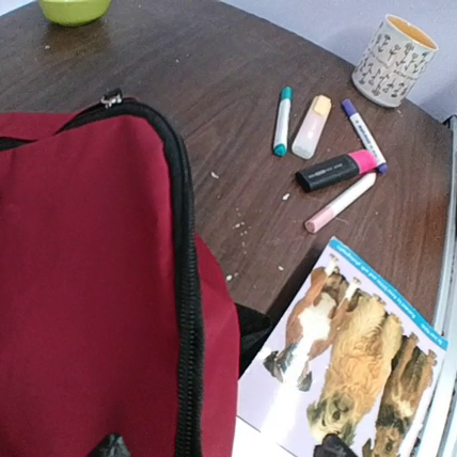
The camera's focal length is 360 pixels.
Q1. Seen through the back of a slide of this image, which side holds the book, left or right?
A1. left

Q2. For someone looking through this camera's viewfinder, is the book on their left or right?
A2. right

